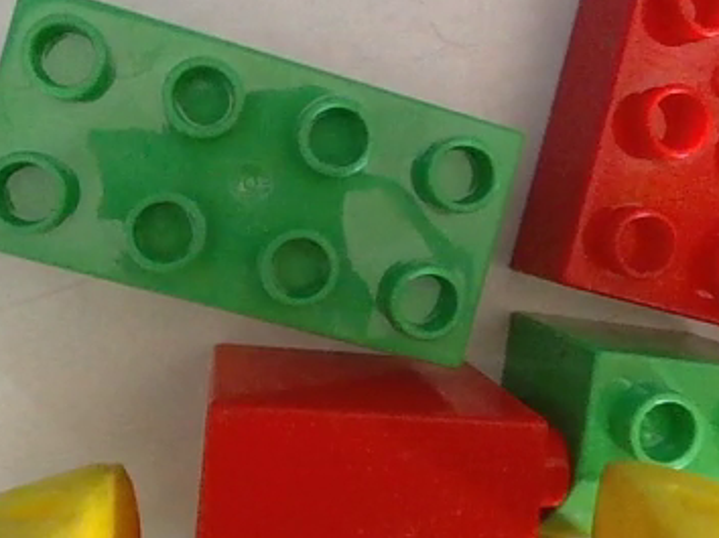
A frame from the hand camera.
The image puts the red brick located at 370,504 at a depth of 8.7 cm.
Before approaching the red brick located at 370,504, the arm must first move 0.0 cm to the right and 0.5 cm up.
